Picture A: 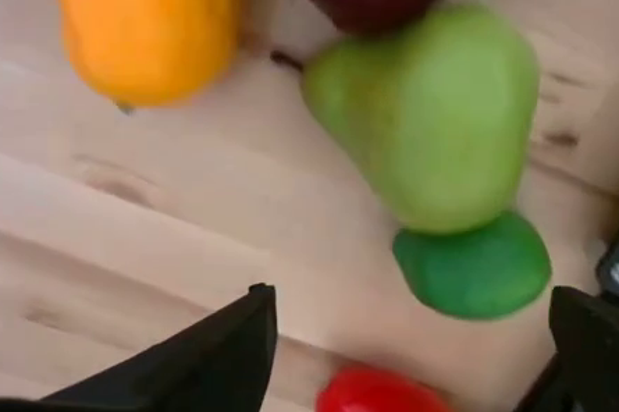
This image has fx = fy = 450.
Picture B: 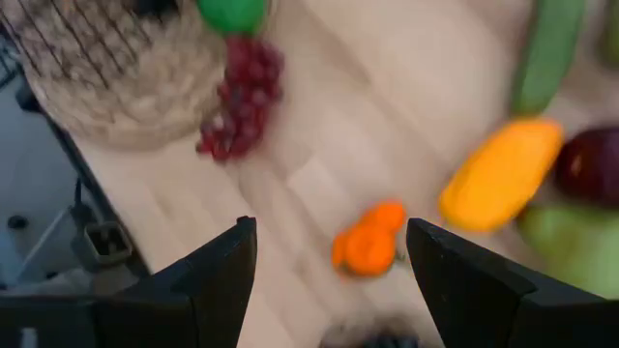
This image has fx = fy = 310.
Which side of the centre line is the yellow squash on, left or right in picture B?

Right

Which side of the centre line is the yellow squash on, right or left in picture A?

Left

